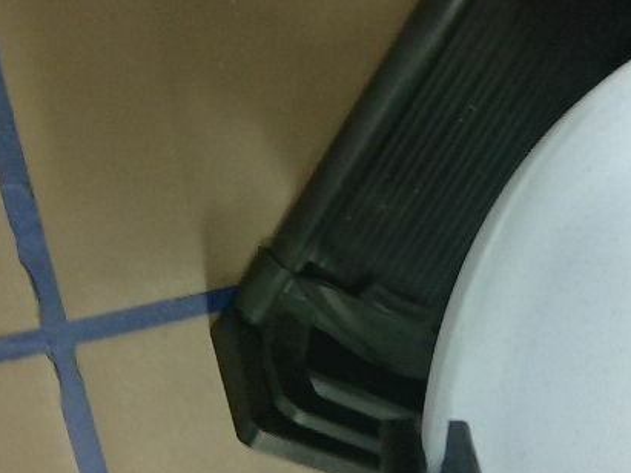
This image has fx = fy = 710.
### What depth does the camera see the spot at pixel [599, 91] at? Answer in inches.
6.5

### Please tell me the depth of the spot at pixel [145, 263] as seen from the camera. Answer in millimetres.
266

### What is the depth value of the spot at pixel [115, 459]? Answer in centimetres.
29.0

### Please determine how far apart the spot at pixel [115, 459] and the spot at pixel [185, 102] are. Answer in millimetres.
144

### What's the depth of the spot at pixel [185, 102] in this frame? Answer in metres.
0.250

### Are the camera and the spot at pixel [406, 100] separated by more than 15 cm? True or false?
True

